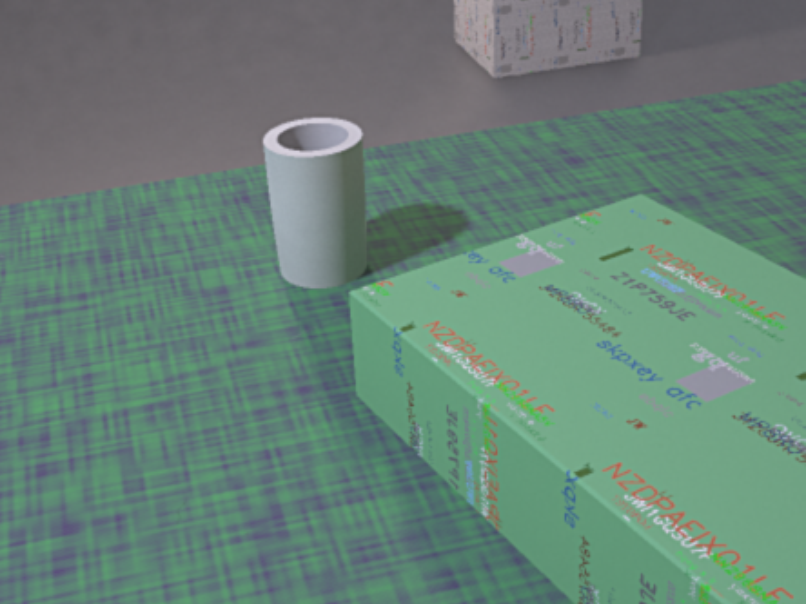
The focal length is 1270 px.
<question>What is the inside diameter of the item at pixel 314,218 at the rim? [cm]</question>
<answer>2.4 cm.</answer>
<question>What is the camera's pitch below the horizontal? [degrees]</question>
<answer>30 degrees.</answer>
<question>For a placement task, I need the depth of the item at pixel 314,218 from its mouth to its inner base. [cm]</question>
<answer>4.1 cm.</answer>
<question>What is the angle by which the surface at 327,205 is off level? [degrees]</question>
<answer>89 degrees.</answer>
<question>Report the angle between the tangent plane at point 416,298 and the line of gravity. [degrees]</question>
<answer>90 degrees.</answer>
